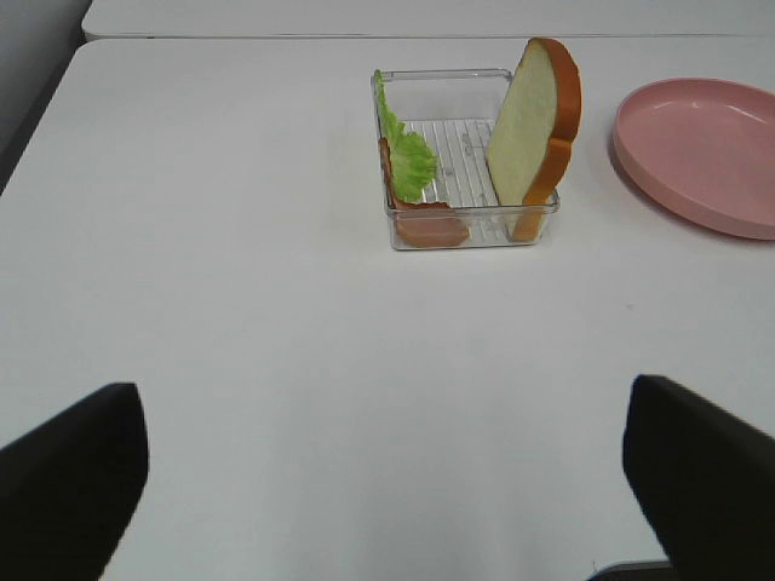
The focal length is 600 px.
Tell me: which way should the gripper move sideways to avoid the lettuce near 413,160, left or right? left
From the camera's view, to reach the bread near 537,126, which way must the lettuce near 413,160 travel horizontally? right
Should the gripper go up or down in the frame to retreat from the bread near 537,126? down
fingertips past the lettuce near 413,160 after moving the gripper 25 cm forward? (Y/N) N.
